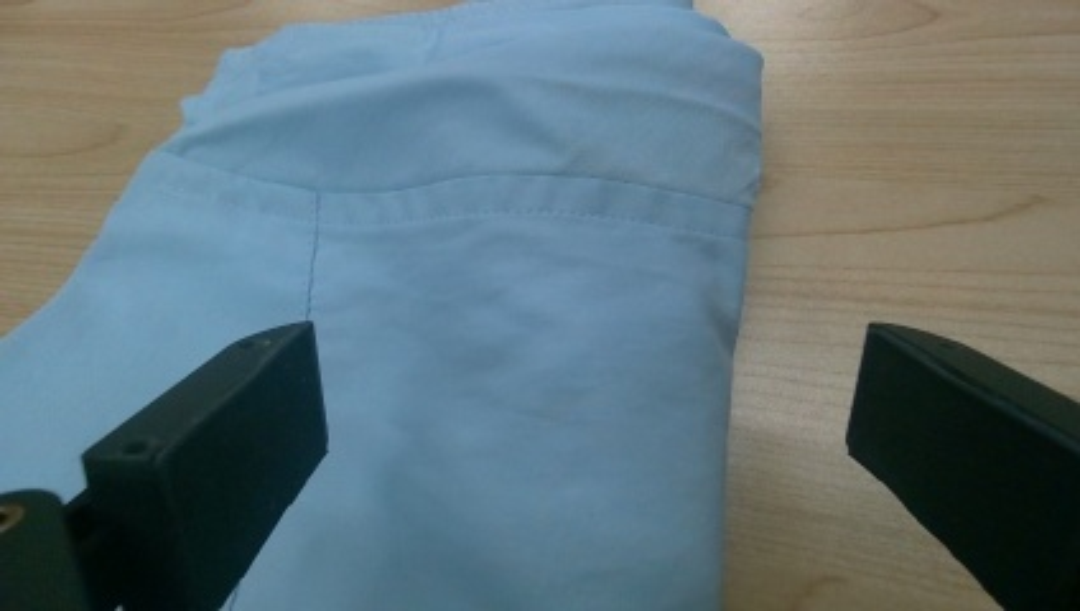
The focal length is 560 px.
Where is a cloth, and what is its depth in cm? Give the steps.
Pixel: (452, 182)
Opposite edges: (44, 305), (739, 305)
Size in pixels = 739 − 44 = 695 px
Physical size ≈ 15.5 cm
Depth = focal length × physical size / size in pixels = 560 × 15.5 / 695 = 12.5 cm
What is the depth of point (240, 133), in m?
0.13
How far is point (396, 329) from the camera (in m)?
0.12
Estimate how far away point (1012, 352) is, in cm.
12.6
